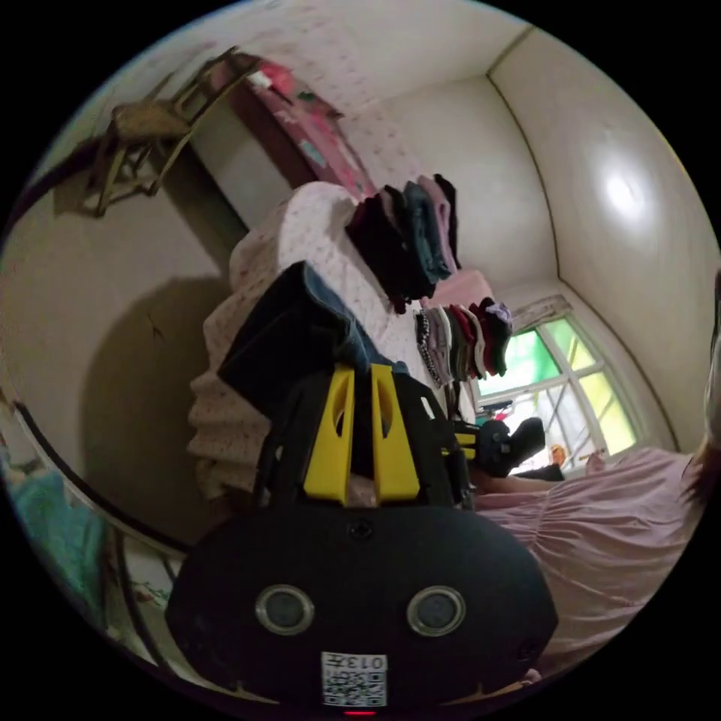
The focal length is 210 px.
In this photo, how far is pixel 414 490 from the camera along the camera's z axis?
61 mm

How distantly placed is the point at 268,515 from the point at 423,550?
0.043 metres

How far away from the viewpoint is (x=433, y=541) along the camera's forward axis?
4.2cm

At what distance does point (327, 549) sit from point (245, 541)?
0.023m

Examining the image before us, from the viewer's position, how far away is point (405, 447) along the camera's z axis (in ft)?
0.245

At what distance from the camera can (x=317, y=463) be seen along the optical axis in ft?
0.226

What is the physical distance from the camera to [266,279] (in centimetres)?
25.5

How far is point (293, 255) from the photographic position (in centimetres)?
28.0

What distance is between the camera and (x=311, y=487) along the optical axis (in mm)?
62

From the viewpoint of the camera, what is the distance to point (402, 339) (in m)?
0.744

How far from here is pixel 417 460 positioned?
0.070 meters

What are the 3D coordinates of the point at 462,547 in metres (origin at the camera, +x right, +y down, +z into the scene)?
(0.026, 0.047, 0.040)

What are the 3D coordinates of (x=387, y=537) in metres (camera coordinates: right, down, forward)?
(0.006, 0.044, 0.044)

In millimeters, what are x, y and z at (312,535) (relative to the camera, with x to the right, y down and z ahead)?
(-13, 44, 44)
